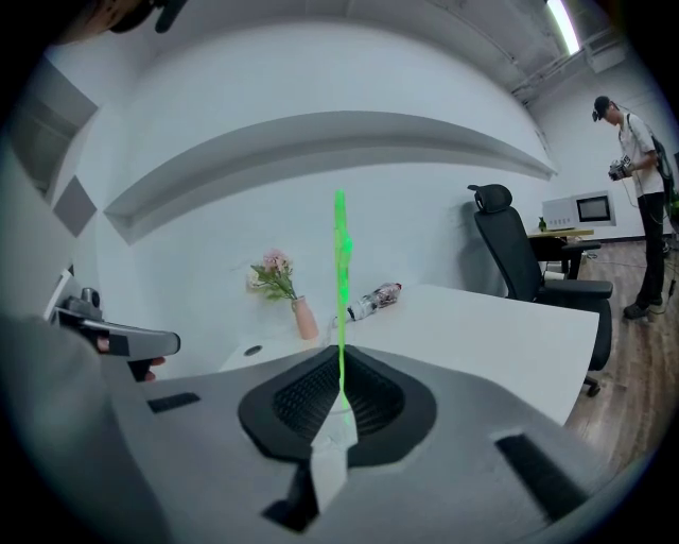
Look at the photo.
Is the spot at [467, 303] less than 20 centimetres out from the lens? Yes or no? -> No
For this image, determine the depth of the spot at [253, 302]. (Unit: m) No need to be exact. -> 0.55
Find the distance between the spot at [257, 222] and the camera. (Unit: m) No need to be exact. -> 0.55
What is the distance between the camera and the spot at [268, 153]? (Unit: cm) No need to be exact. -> 56
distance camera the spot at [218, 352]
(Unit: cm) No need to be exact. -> 52
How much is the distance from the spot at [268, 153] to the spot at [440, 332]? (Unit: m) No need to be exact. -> 0.85
